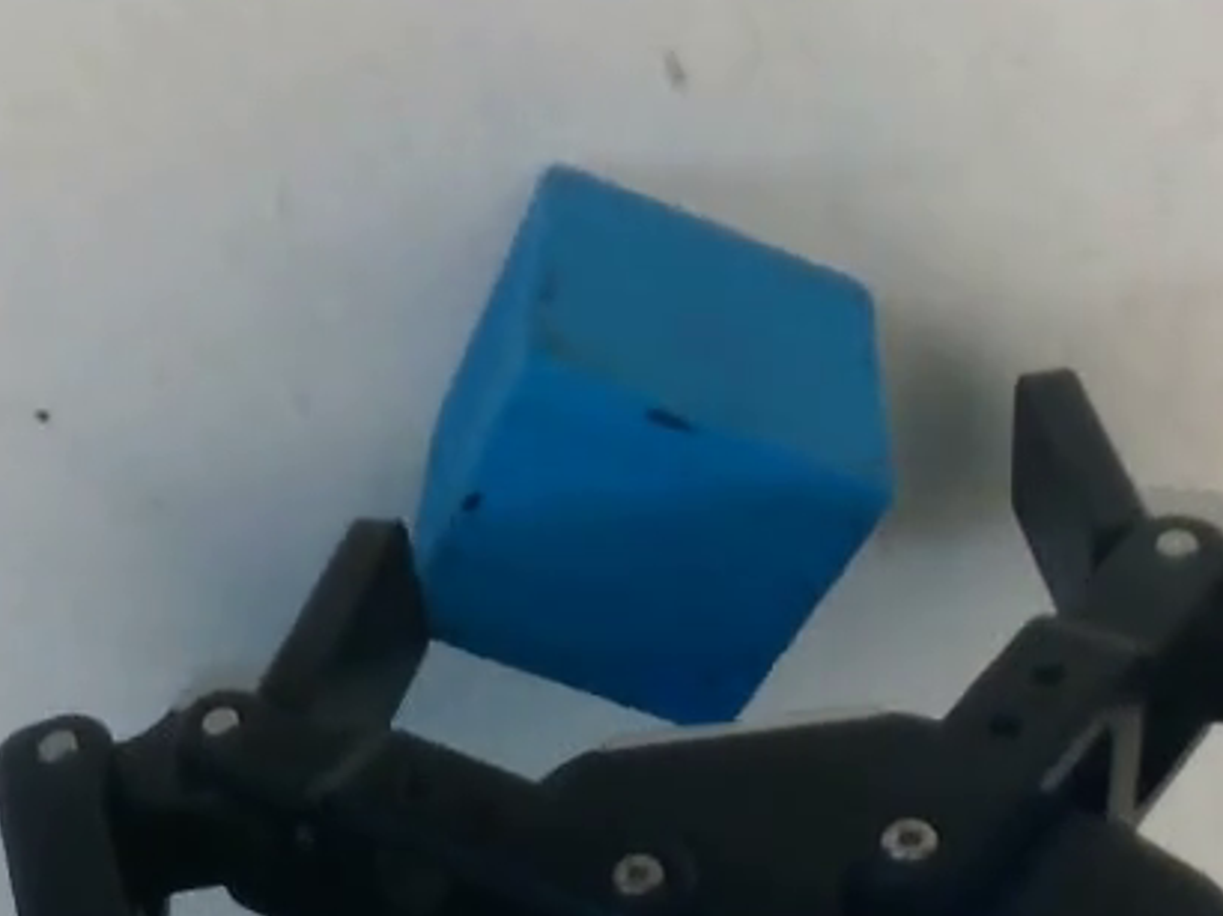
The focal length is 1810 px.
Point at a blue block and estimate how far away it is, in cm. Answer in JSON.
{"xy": [654, 443], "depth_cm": 22.1}
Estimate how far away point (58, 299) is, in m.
0.28
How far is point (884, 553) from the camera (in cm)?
29.2
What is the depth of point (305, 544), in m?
0.30
